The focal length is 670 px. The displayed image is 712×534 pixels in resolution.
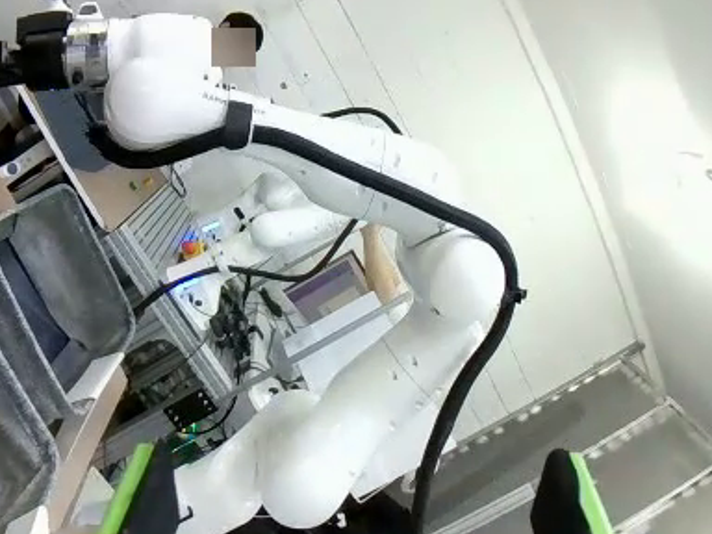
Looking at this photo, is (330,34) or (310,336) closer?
(310,336)

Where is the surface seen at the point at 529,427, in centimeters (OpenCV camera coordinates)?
(115.3, 104.5, 425.8)

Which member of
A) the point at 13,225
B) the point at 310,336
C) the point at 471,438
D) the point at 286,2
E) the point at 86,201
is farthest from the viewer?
the point at 471,438

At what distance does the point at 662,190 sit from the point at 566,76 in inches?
33.37

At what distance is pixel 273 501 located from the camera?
0.80 metres

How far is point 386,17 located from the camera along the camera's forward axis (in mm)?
3449

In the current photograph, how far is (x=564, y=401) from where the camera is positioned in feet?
14.15

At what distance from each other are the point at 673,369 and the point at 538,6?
2347mm

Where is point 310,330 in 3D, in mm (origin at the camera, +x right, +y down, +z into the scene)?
(-144, 203, 2130)

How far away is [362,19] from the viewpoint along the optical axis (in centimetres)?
343.5

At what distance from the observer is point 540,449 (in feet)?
13.32

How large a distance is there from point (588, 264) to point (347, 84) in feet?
6.12

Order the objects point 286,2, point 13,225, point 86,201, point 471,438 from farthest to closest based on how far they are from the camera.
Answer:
point 471,438 > point 286,2 > point 86,201 > point 13,225

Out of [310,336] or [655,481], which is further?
[655,481]

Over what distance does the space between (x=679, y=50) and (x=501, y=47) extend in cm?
134.3

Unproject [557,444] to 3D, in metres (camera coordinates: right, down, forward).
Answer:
(1.281, 1.101, 4.023)

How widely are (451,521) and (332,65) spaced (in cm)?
271.8

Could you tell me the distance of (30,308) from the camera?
78.7 centimetres

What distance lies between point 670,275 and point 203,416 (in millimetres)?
2634

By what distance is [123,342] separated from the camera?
862mm

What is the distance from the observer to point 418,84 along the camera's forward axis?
358.9cm

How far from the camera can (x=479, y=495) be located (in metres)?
3.93

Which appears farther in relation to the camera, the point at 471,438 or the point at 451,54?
the point at 471,438
